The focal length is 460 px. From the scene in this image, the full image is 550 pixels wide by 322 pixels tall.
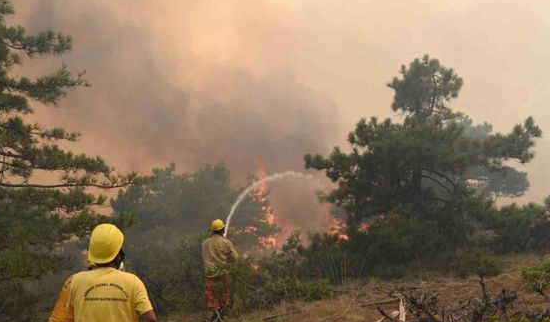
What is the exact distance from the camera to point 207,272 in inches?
345

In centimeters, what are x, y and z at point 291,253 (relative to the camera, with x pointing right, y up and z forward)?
(55, -311, 1551)

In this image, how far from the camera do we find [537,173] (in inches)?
3013

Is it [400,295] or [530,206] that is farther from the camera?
[530,206]

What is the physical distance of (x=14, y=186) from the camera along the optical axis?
36.1 feet

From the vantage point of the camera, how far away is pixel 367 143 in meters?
15.5

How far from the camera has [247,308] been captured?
30.2ft

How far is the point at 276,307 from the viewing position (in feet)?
29.1

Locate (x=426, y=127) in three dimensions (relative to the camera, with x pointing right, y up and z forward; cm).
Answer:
(502, 111, 1545)

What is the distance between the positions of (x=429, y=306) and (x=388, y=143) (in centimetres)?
995

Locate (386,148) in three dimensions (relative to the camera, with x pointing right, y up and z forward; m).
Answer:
(3.50, 0.39, 14.61)

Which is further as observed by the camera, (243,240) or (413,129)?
(243,240)

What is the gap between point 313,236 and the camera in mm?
15490

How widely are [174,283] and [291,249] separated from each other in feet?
15.7

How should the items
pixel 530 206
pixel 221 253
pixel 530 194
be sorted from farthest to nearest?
pixel 530 194
pixel 530 206
pixel 221 253

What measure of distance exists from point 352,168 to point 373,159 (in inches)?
30.1

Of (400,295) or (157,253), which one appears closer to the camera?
(400,295)

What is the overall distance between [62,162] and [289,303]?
21.0 ft

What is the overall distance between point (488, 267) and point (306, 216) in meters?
25.3

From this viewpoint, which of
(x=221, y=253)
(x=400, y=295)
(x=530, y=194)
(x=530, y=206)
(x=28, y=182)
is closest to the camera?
(x=400, y=295)

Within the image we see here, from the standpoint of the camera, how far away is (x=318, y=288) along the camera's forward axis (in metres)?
9.44

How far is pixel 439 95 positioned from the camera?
61.0 feet

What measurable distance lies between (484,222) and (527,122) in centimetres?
358
